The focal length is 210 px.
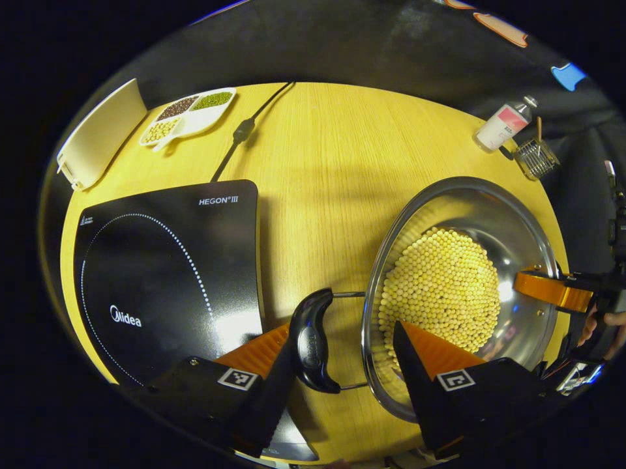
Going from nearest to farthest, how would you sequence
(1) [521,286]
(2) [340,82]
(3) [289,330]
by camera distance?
(3) [289,330], (1) [521,286], (2) [340,82]

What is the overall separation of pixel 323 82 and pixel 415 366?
46.4 centimetres

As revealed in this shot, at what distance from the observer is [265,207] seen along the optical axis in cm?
20.8

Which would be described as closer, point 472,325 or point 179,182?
point 472,325

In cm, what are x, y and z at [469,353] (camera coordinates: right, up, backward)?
(8.1, -7.5, -7.1)

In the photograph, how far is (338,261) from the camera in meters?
0.19

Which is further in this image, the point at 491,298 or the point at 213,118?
the point at 213,118

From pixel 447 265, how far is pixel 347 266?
10.6 cm

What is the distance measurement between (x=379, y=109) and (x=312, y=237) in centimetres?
27.3

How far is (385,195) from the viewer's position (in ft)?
0.72

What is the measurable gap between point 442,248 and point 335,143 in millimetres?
192

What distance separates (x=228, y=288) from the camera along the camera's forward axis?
0.442 feet

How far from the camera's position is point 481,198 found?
0.15 metres

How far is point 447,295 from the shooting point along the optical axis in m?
0.17

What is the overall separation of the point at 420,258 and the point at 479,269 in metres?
0.09

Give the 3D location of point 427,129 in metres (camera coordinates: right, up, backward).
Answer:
(0.182, 0.205, -0.269)

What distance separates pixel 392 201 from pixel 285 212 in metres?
0.12

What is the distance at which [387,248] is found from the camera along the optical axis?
12.6cm

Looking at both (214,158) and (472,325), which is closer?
(472,325)

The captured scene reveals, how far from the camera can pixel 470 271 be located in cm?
17.9

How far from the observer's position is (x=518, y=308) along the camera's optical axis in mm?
146

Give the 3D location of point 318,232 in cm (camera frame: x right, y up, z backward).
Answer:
(0.5, 0.3, -20.2)

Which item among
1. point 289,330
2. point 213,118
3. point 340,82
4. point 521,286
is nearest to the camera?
point 289,330
